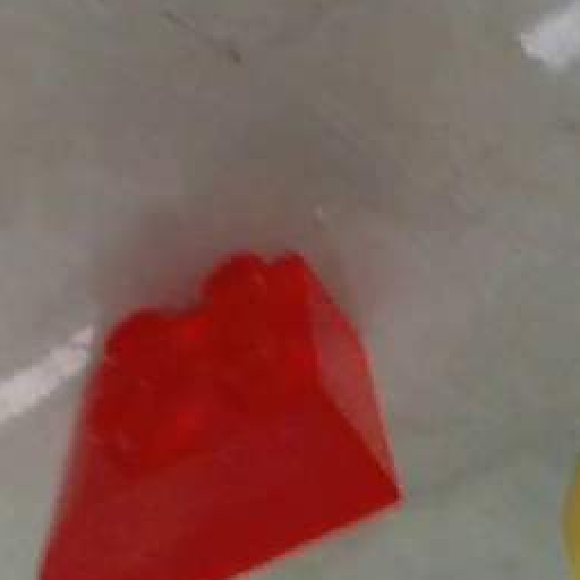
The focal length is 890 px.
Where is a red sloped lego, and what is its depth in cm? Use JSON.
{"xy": [218, 442], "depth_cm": 10.0}
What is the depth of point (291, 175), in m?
0.119
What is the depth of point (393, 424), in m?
0.134
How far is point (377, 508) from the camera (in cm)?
9.8
